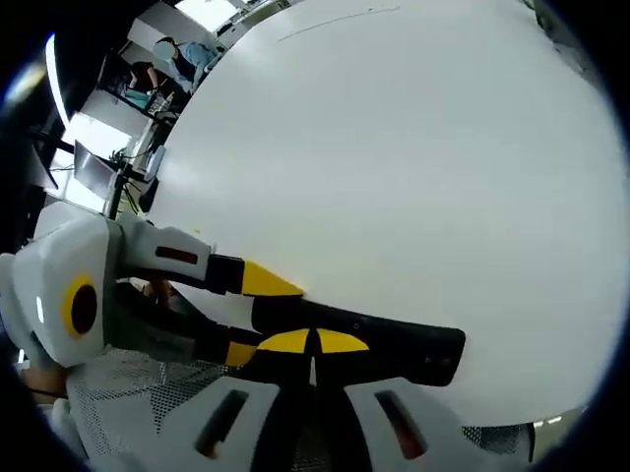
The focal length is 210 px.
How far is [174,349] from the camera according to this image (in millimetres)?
98

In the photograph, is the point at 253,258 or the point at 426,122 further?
the point at 253,258

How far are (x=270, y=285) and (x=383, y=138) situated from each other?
14.5cm

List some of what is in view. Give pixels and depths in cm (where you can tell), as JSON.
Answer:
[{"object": "person", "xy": [182, 54]}, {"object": "remote", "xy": [409, 346], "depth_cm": 9.9}]

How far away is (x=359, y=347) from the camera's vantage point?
8.4 cm

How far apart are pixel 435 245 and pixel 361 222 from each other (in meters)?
0.055

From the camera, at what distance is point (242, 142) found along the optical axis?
0.830ft

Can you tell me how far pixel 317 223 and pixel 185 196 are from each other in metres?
0.273

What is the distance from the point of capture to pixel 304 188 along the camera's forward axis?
0.180 m

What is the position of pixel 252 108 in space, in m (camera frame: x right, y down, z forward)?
(-0.095, -0.200, 0.269)

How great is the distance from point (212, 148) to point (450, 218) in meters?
0.348

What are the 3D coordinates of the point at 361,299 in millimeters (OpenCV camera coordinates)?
(33, 42, 134)

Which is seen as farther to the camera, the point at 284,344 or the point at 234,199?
the point at 234,199

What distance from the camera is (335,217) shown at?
158 mm

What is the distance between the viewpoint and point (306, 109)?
0.676 feet

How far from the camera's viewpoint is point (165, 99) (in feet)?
4.476

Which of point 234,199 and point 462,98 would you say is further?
point 234,199

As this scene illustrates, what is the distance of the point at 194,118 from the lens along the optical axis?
1.416 ft
